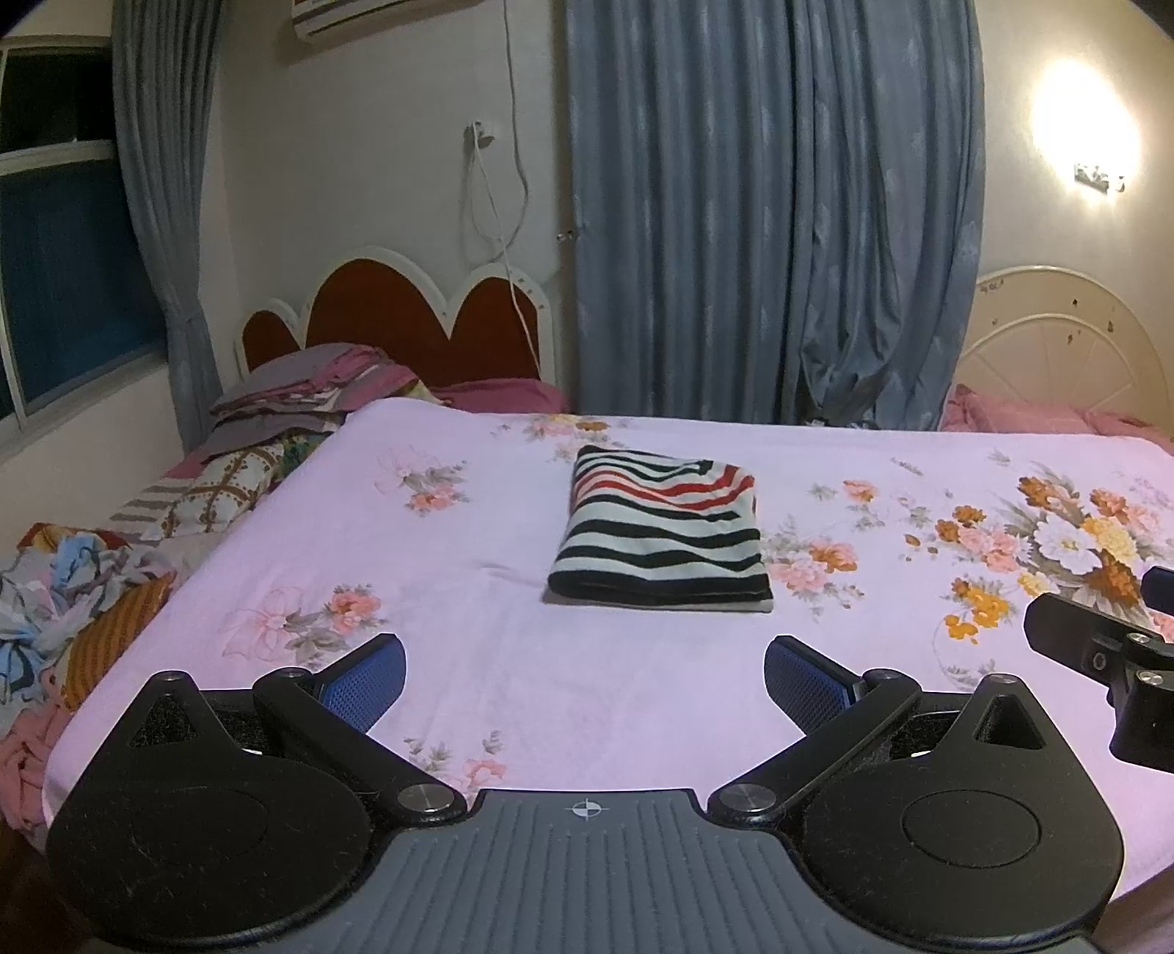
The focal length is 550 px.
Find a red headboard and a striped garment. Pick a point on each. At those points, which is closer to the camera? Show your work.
Red headboard: pixel (412, 315), depth ≈ 185.4 cm
Striped garment: pixel (661, 525), depth ≈ 57.6 cm
Comparison: 57.6 < 185.4
Answer: striped garment
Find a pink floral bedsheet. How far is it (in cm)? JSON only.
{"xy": [478, 646], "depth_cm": 45.9}
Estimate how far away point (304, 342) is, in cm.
191.4
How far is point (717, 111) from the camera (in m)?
1.396
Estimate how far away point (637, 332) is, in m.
1.784
